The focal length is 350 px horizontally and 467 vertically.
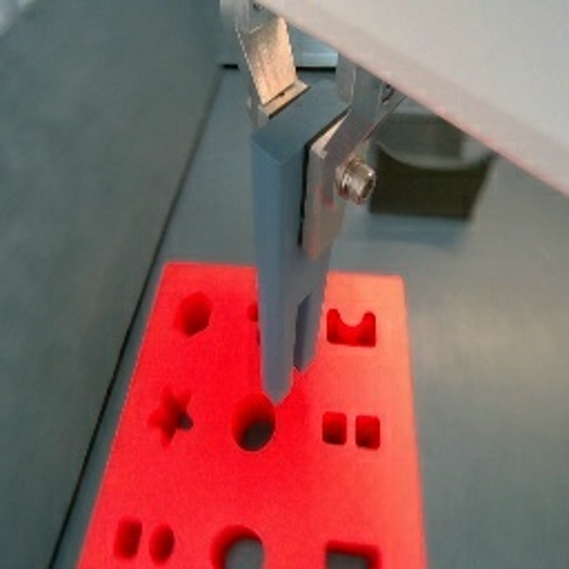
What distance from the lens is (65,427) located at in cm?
30.3

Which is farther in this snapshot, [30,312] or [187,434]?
[30,312]

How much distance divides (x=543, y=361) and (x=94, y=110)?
0.490m

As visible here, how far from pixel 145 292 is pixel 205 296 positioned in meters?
0.106

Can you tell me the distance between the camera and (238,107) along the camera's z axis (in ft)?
1.767

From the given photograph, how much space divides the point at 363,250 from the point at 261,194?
288 millimetres

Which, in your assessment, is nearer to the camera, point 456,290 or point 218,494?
point 218,494

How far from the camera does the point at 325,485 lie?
0.808 feet

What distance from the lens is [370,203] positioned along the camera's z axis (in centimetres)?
41.9

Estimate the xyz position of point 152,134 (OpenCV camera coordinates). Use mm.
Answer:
(-157, -143, 434)

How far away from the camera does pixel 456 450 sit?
298 mm

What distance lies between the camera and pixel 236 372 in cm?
28.9

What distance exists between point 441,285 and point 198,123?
1.236 ft

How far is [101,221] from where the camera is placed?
363 millimetres

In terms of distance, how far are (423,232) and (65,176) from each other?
0.386m

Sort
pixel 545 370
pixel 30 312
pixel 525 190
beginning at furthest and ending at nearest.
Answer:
pixel 525 190 → pixel 545 370 → pixel 30 312

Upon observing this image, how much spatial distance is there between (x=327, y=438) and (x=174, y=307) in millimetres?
162

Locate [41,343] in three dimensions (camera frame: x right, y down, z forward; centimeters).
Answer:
(-20.6, 3.7, 30.0)

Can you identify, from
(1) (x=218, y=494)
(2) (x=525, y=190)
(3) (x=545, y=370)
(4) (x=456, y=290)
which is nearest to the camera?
(1) (x=218, y=494)

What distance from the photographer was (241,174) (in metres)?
0.470

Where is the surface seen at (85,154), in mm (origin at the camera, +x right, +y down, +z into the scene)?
(-198, -103, 356)

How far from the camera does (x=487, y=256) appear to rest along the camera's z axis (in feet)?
1.261
